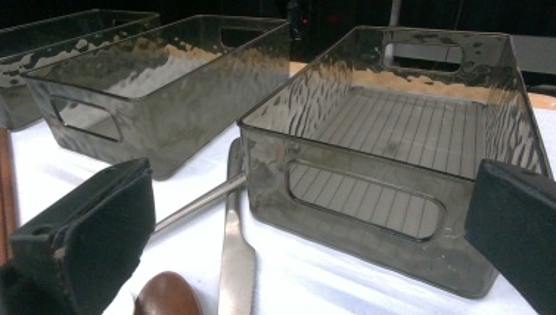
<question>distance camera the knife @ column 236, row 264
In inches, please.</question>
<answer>7.7 inches</answer>
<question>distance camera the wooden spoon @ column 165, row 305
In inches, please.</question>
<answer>6.3 inches</answer>
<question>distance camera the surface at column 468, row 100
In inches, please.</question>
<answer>14.2 inches</answer>
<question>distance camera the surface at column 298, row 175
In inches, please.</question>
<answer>10.5 inches</answer>
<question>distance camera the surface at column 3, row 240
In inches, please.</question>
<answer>8.8 inches</answer>
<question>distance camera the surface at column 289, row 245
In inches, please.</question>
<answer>8.3 inches</answer>
